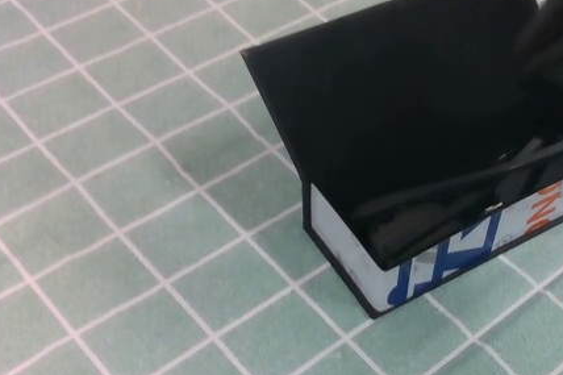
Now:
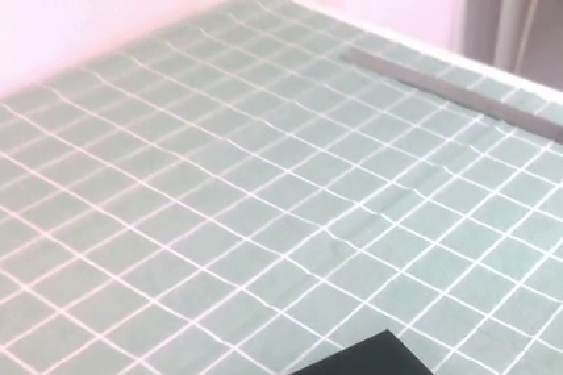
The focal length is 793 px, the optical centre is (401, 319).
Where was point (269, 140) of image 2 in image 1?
out of view
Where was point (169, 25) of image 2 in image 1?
out of view
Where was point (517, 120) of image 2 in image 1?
out of view
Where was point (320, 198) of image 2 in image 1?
out of view
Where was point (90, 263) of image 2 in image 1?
out of view
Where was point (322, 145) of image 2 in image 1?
out of view
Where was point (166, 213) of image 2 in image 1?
out of view
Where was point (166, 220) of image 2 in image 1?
out of view
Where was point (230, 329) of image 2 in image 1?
hidden
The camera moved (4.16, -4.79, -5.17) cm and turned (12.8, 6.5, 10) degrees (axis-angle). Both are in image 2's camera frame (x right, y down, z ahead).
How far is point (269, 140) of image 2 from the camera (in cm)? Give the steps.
Same point in image 1: out of view, so can't triangulate
Depth by eye: about 73.6 cm
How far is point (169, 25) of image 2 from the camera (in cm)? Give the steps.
Same point in image 1: out of view, so can't triangulate
Depth by eye: about 88.8 cm
